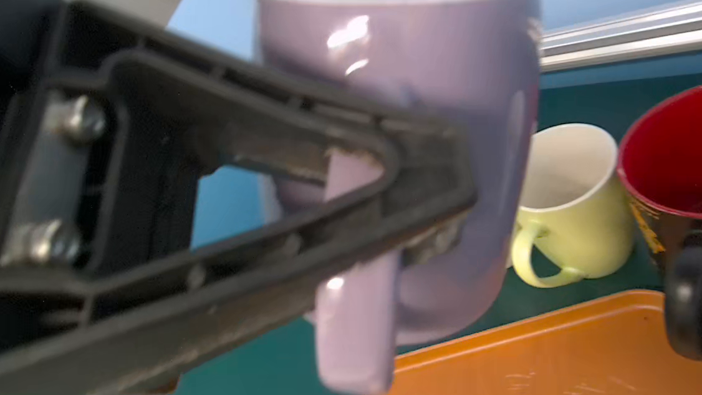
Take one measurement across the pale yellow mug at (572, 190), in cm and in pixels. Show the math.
Real size ~ 12.1 cm
Edges: (572, 123), (572, 283)
Size in the image = 283 - 123 = 160 px
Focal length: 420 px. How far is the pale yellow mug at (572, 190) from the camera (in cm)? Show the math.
Depth = focal length * real size / size in the image = 420 * 12.1 / 160 = 31.8 cm
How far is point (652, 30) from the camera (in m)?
0.368
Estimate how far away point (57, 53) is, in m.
0.075
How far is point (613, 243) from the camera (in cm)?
31.5
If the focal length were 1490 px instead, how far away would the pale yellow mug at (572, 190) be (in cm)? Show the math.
Depth = focal length * real size / size in the image = 1490 * 12.1 / 160 = 112.7 cm
